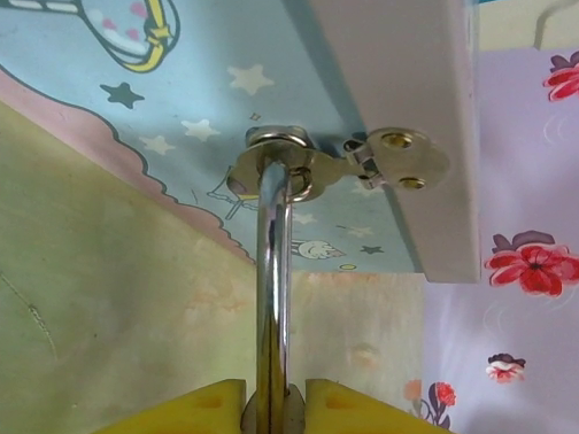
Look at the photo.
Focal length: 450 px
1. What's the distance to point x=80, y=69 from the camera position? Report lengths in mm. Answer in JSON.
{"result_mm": 65}
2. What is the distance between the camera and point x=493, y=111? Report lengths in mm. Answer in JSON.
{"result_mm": 691}
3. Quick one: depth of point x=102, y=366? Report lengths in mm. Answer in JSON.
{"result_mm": 96}
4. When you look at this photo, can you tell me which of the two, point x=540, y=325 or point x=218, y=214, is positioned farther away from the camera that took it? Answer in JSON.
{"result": "point x=540, y=325"}
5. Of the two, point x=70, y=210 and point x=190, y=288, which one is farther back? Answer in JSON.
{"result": "point x=190, y=288"}
